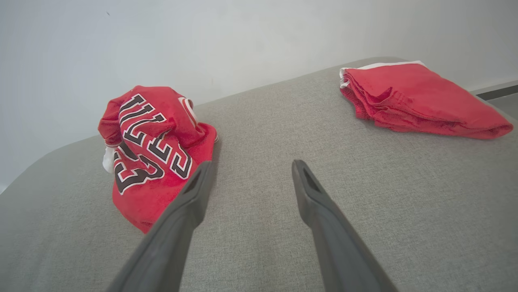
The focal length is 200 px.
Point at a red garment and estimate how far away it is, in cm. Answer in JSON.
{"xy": [162, 142], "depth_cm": 22.8}
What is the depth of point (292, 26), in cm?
52.4
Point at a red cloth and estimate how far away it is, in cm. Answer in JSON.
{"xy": [402, 96], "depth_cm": 22.0}
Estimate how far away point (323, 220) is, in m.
0.073
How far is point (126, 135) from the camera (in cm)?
22.1
